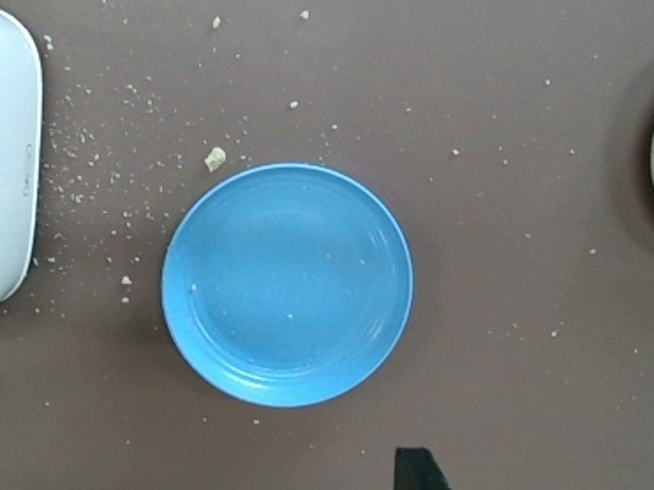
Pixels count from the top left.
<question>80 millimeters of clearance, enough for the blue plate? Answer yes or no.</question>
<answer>No.</answer>
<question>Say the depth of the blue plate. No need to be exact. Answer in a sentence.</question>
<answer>The scene depth at the blue plate is 554 millimeters.</answer>
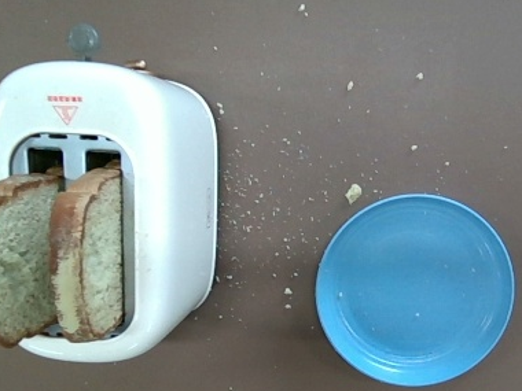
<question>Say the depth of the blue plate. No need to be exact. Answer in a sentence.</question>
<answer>The scene depth at the blue plate is 547 millimeters.</answer>
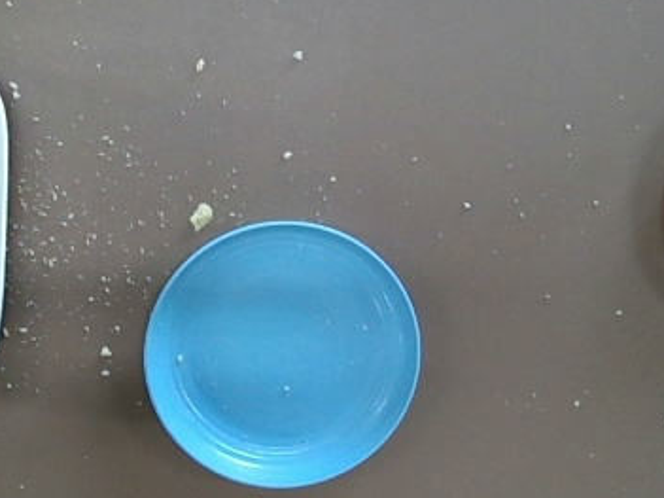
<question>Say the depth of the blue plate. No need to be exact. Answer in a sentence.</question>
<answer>The scene depth at the blue plate is 540 millimeters.</answer>
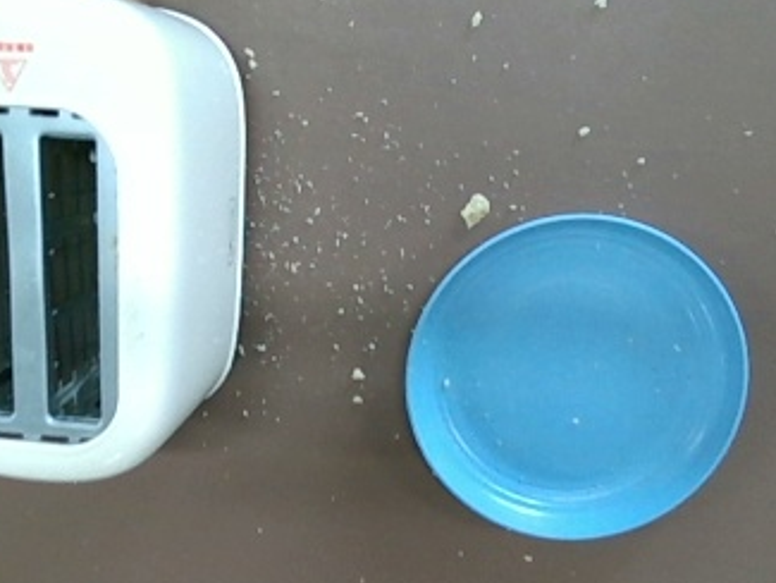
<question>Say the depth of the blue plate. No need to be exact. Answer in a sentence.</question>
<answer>The scene depth at the blue plate is 560 millimeters.</answer>
